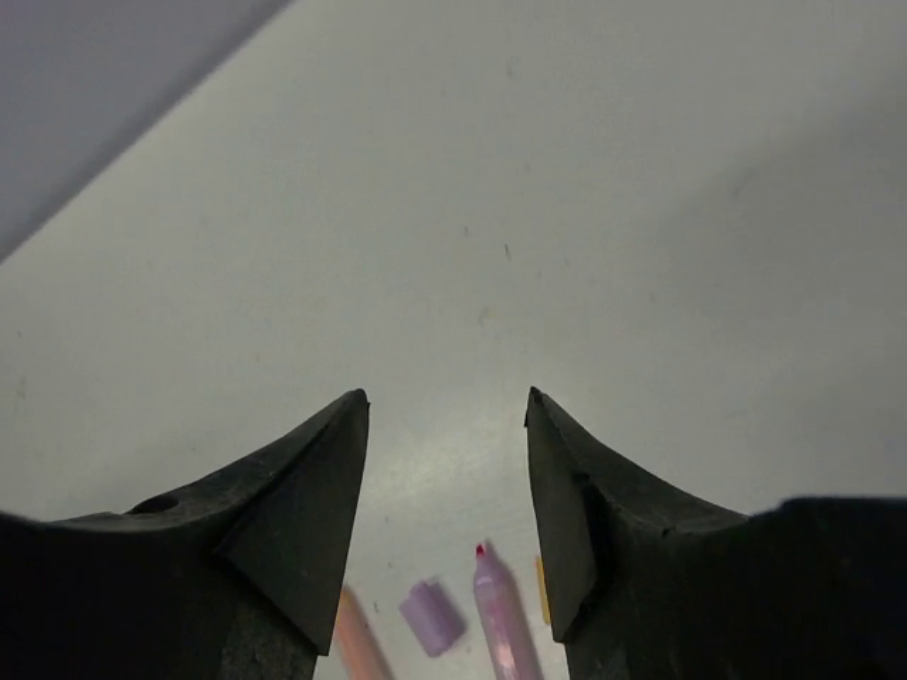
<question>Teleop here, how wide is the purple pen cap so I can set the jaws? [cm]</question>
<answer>It measures about 3.1 centimetres.</answer>
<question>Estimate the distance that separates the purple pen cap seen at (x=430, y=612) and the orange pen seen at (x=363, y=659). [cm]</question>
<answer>roughly 6.8 centimetres</answer>
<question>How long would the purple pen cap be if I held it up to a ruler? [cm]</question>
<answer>Roughly 4.5 centimetres.</answer>
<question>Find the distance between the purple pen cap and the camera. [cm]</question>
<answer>The purple pen cap sits about 37.2 centimetres away.</answer>
